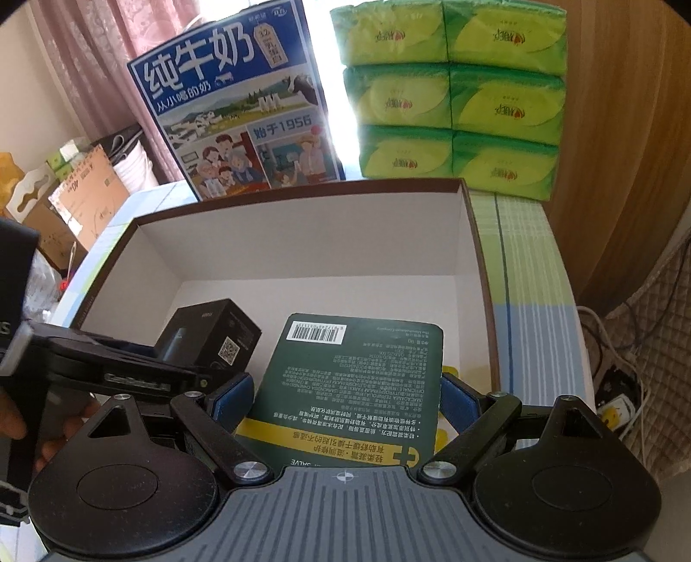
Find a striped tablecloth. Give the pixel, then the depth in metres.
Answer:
[527, 260], 0.312 metres

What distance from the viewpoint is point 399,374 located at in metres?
0.134

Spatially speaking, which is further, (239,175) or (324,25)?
(239,175)

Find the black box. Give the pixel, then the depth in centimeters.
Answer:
(211, 341), 20.8 centimeters

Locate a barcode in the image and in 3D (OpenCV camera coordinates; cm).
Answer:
[317,333], at (-1.4, 1.5, 15.6)

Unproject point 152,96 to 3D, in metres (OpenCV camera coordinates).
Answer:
(-0.244, -0.257, 0.293)

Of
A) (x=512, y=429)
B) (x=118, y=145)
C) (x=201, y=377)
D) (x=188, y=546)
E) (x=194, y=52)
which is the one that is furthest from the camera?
(x=118, y=145)

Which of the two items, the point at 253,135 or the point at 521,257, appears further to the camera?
the point at 253,135

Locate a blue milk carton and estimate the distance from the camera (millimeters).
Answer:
(241, 117), 346 millimeters

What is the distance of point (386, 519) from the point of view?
0.045m

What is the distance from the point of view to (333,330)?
156 mm

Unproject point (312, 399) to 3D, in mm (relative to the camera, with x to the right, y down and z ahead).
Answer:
(-14, 42, 134)

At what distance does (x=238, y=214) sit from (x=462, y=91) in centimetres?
27.9

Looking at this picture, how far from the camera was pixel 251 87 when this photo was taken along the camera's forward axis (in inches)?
12.39

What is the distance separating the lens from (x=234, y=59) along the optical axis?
0.922 ft

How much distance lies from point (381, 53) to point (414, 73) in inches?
1.76

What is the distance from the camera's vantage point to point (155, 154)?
1.250 m

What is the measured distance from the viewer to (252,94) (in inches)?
12.67

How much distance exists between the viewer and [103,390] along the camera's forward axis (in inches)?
4.83

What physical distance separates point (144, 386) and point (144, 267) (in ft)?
0.785

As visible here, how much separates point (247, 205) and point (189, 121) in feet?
0.623
